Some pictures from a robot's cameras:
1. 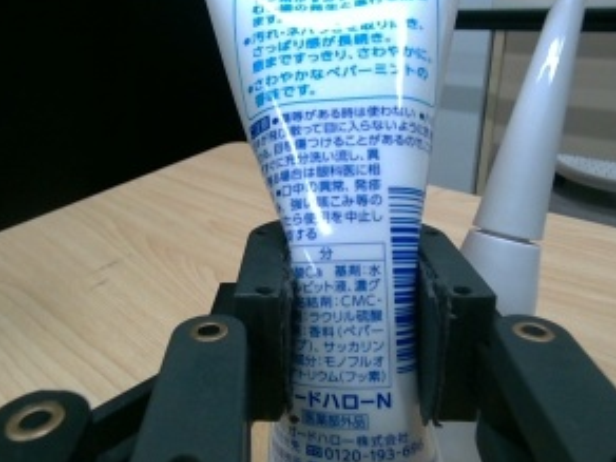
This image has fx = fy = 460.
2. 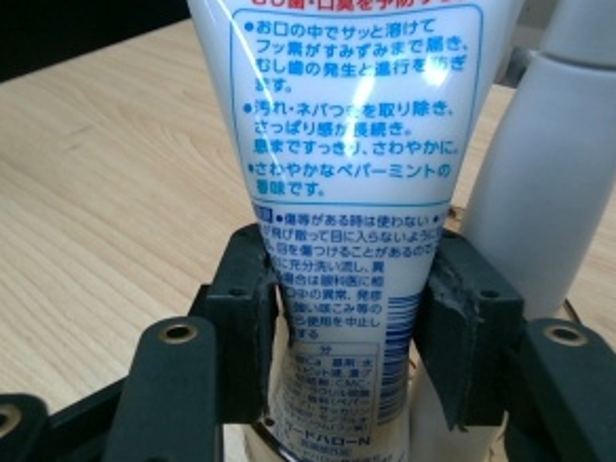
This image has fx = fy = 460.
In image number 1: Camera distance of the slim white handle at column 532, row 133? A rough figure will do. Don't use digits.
five inches
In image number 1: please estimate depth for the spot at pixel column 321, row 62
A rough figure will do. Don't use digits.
three inches
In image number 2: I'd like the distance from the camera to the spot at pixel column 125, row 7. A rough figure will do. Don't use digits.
forty-seven inches
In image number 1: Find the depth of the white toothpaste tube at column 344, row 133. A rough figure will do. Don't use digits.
three inches
